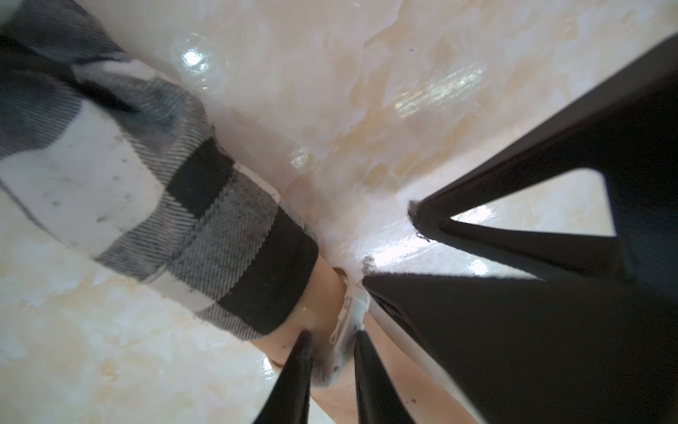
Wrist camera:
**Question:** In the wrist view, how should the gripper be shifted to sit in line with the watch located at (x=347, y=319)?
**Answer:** It needs 0.5 centimetres right and 0.1 centimetres up.

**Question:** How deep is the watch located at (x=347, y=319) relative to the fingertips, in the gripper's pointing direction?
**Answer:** Looks like 0.9 centimetres.

